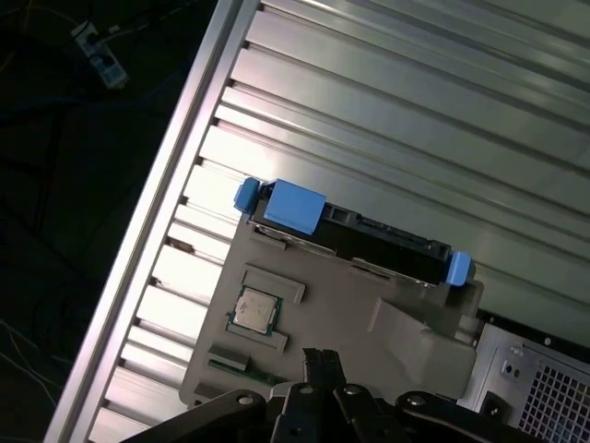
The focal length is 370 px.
- Am I right that the small square silver processor chip is wider than 2 cm?
- Yes.
